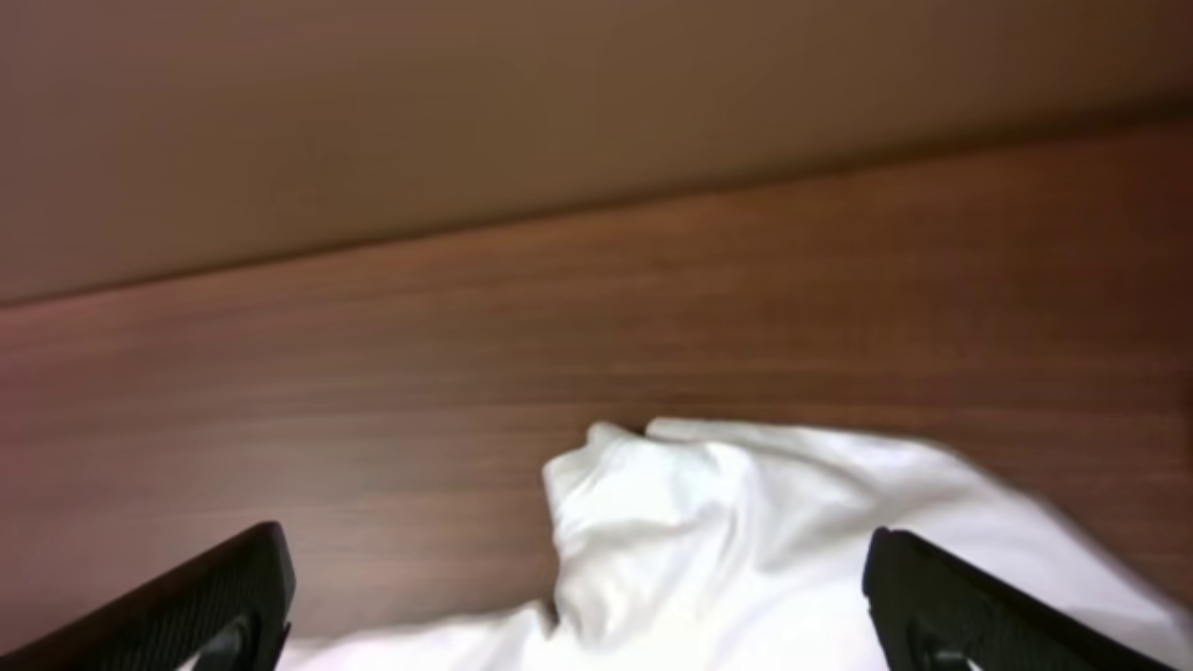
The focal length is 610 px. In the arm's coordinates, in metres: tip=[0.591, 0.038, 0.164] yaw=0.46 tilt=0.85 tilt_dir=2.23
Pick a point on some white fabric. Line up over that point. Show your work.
White fabric: pixel (718, 515)
Going straight down, the gripper lands at: (679, 575)
Offset right in the picture ≈ 0.017 m
Offset up in the picture ≈ 0.023 m
Picture right, in the arm's axes = (cos(yaw), sin(yaw)) = (cos(0.46), sin(0.46)) = (0.896, 0.444)
Picture up, in the arm's axes = (-sin(yaw), cos(yaw)) = (-0.444, 0.896)
Move = offset right · picture right + offset up · picture up = 0.017 · (0.896, 0.444) + 0.023 · (-0.444, 0.896) = (0.005, 0.028) m
Target = tip + move = (0.591, 0.038) + (0.005, 0.028) = (0.596, 0.066) m
Length of the move = √(0.005² + 0.028²) = 0.028 m
Already lined up (within 0.02 m)? 0.028 ≥ 0.02, so no
